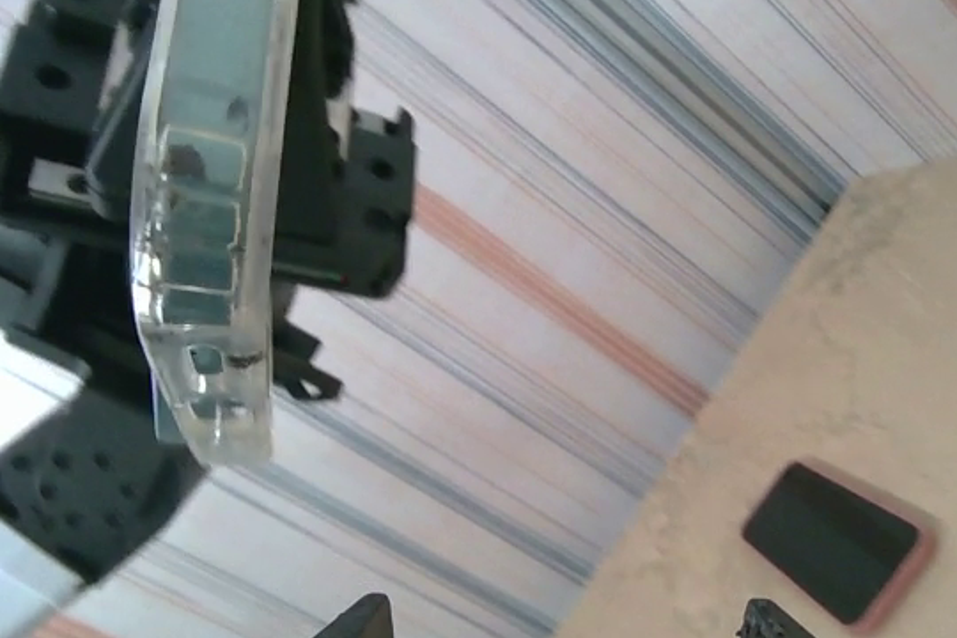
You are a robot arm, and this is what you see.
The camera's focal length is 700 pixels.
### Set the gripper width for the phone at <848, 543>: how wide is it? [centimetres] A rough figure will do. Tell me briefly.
In reality, the phone at <848, 543> is 8 centimetres wide.

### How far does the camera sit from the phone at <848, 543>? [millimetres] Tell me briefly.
The camera sees the phone at <848, 543> at a depth of 426 millimetres.

